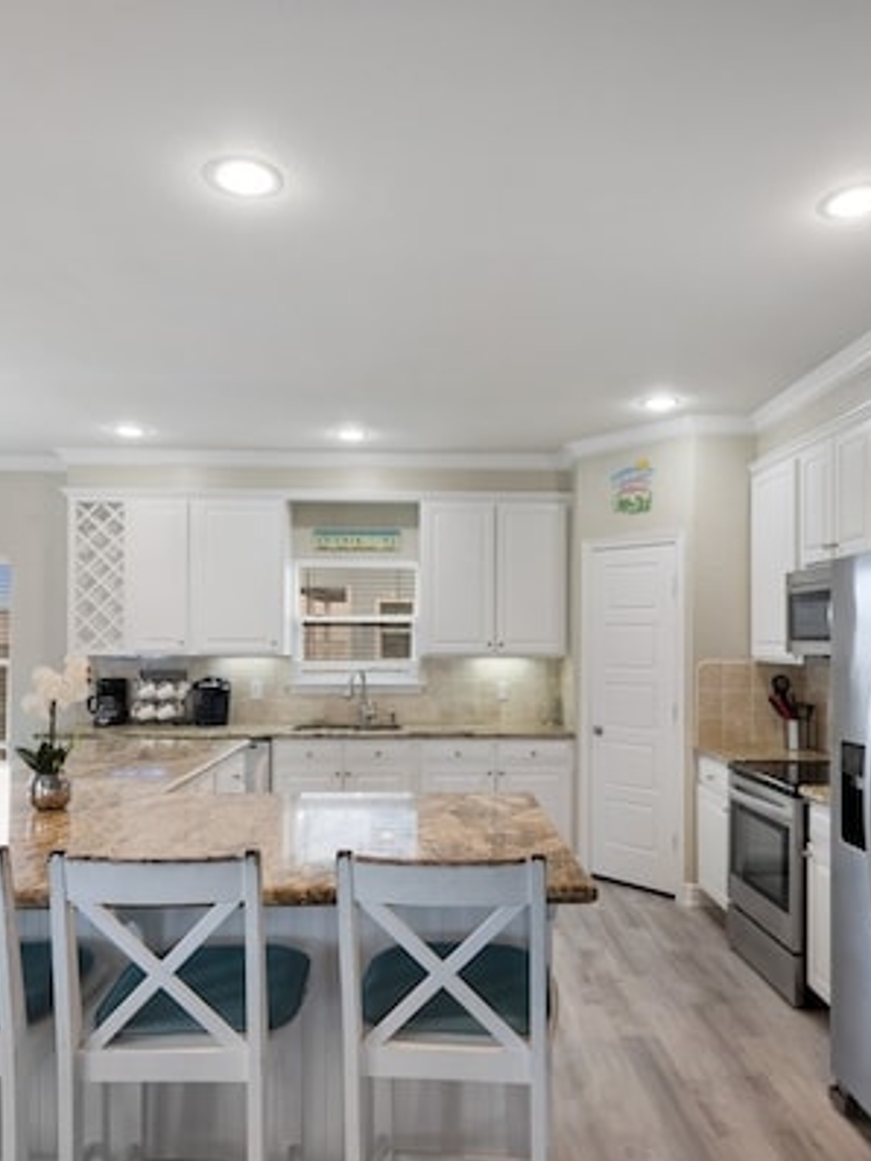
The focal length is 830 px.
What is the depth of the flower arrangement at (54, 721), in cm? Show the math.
Opposite edges: (71, 655), (34, 775)
Real span ≈ 39.7 cm
Span in pixels = sqrt((71 - 34)^2 + (775 - 655)^2) = 126 px
Depth = focal length * real span / span in pixels = 830 * 39.7 / 126 = 261.5 cm
